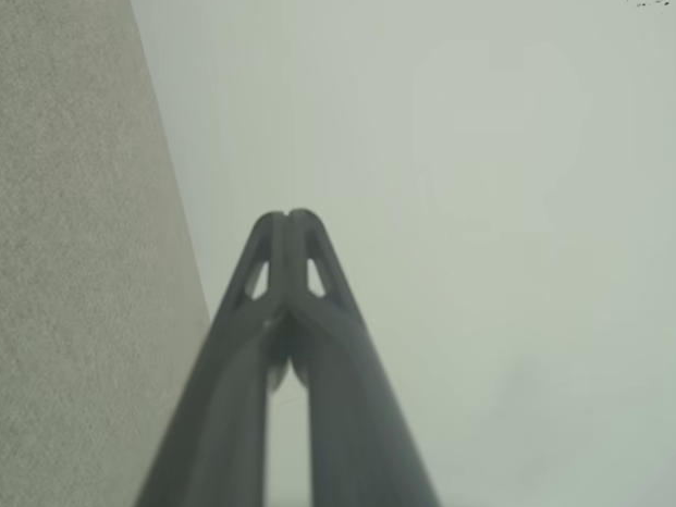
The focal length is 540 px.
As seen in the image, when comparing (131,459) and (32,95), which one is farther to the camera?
(131,459)

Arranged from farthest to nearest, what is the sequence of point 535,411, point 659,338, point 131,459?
point 535,411, point 659,338, point 131,459

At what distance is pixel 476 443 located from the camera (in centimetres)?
112.9

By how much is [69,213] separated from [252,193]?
0.46 meters

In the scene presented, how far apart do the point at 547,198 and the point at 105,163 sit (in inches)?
24.27

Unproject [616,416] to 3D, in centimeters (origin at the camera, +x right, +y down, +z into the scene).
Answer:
(49.1, 28.5, 100.0)

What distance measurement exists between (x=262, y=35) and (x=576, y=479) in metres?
1.03

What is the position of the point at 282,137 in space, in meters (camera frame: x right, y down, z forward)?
(-0.071, -0.149, 0.668)

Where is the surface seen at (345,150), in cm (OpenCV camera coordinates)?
(0.9, -13.5, 68.5)

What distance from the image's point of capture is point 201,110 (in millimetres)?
638

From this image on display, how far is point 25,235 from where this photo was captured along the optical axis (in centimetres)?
22.6

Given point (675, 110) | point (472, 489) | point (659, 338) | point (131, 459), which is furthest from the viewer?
point (472, 489)

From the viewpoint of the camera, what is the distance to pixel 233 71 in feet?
1.99

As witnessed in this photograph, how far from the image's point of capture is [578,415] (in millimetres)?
1019

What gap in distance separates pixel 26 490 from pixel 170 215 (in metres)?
0.23

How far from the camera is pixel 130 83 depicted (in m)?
0.35

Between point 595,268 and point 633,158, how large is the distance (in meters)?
0.19

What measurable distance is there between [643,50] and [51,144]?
64.9 cm

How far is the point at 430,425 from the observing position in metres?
1.08

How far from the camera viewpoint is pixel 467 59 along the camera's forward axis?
0.61 metres

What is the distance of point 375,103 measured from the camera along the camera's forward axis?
0.64 m

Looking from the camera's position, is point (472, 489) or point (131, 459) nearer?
point (131, 459)

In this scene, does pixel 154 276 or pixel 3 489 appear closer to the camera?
pixel 3 489
